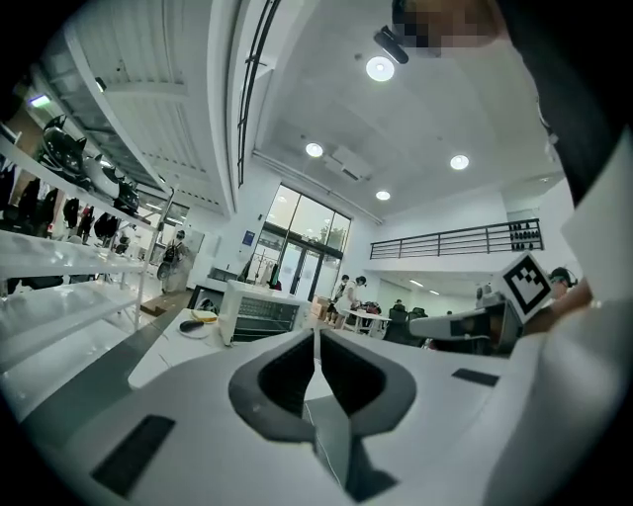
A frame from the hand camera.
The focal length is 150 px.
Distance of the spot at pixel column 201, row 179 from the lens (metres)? 2.62 m from the camera.
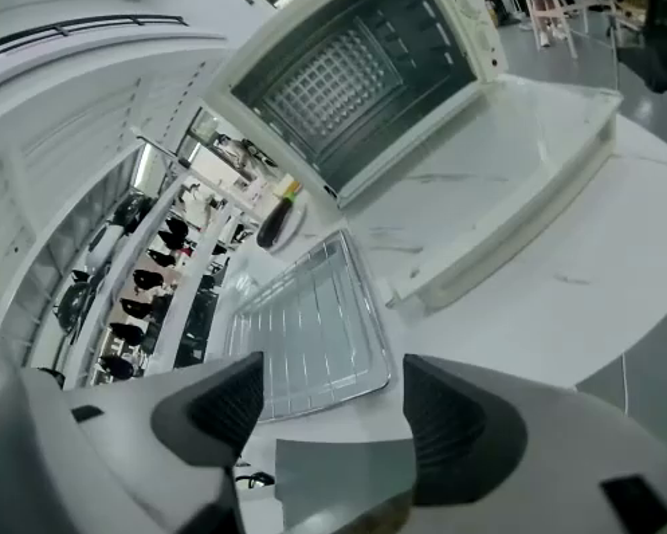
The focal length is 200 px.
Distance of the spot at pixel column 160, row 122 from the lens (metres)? 2.79 m from the camera.
